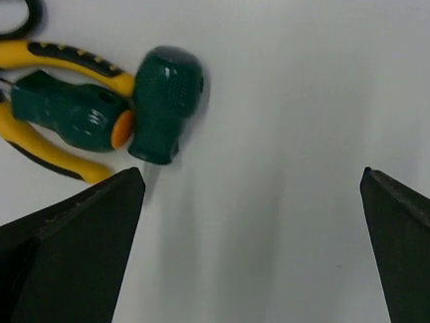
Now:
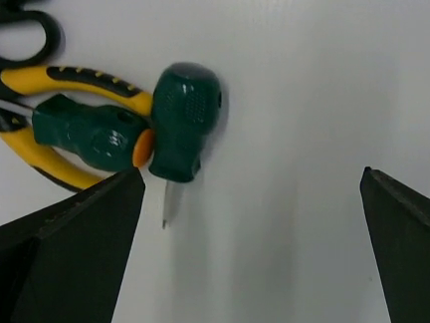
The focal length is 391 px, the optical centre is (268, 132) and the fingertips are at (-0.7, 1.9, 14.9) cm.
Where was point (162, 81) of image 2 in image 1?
[145, 63]
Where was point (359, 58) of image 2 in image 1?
[341, 53]
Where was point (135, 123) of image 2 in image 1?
[116, 103]
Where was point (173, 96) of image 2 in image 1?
[155, 79]
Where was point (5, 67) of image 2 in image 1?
out of view
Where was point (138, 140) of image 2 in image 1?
[118, 120]
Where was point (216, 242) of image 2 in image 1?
[192, 225]
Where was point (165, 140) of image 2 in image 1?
[145, 121]
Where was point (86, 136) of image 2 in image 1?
[65, 113]
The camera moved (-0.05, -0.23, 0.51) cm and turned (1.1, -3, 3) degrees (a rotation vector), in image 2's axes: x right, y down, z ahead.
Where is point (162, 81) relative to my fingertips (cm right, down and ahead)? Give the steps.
Same point in image 1: (145, 63)
Lens distortion: small
With the camera's turn undone = (145, 63) rotated by (-1.1, 3, -3) degrees = (164, 78)
Disparity in y = 78 - 81 = -3 px, too small to triangulate
Estimated depth ≈ 18.4 cm
Right of the camera = (x - centre x) * depth / focal length = (162 - 268) * 18.4 / 391 = -5.0 cm
Down from the camera = (y - centre y) * depth / focal length = (81 - 132) * 18.4 / 391 = -2.4 cm
From the fingertips = (right, down, depth) - fingertips = (-5.0, -2.4, 18.4) - (-0.7, 1.9, 14.9) = (-4.3, -4.3, 3.5) cm
Between the fingers? no
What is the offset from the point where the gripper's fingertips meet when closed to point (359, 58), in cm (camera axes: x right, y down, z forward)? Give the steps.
Same point in image 1: (341, 53)
Lens distortion: small
With the camera's turn undone = (341, 53) rotated by (-1.1, 3, -3) degrees = (358, 56)
Disparity in y = 56 - 58 = -2 px, too small to triangulate
Estimated depth ≈ 19.4 cm
Right of the camera = (x - centre x) * depth / focal length = (359 - 268) * 19.4 / 391 = 4.5 cm
Down from the camera = (y - centre y) * depth / focal length = (58 - 132) * 19.4 / 391 = -3.7 cm
From the fingertips = (right, down, depth) - fingertips = (4.5, -3.7, 19.4) - (-0.7, 1.9, 14.9) = (5.2, -5.6, 4.5) cm
Between the fingers? no
